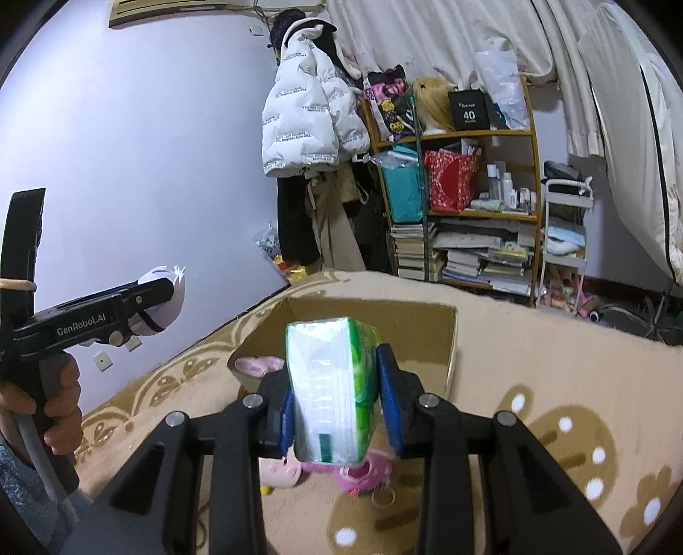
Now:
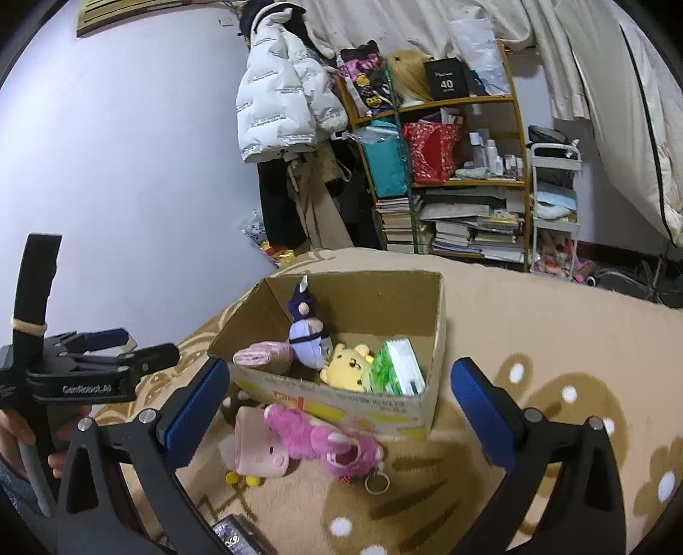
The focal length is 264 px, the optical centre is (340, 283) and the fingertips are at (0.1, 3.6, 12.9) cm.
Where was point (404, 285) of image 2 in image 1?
[421, 316]
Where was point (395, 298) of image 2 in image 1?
[413, 328]
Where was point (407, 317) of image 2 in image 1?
[421, 345]
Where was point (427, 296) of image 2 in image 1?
[441, 327]
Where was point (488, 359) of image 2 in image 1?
[492, 390]
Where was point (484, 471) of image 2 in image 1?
[478, 487]
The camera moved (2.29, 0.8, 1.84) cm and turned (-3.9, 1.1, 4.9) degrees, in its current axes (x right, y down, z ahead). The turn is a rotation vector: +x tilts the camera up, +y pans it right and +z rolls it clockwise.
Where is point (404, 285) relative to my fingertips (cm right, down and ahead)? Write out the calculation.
In image 1: (421, 316)
Lens distortion: too large to triangulate
Depth ≈ 29.2 cm
Right of the camera ≈ 7.3 cm
Down from the camera ≈ 0.2 cm
Offset = (right, down, depth) - fingertips = (7.3, 0.2, 29.2) - (0.1, 3.6, 12.9) = (7.2, -3.4, 16.3) cm
Between the fingers? no
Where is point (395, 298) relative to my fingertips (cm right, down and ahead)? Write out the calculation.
In image 1: (413, 328)
Lens distortion: too large to triangulate
Depth ≈ 30.9 cm
Right of the camera ≈ 6.6 cm
Down from the camera ≈ 1.8 cm
Offset = (right, down, depth) - fingertips = (6.6, 1.8, 30.9) - (0.1, 3.6, 12.9) = (6.5, -1.8, 18.0) cm
Between the fingers? no
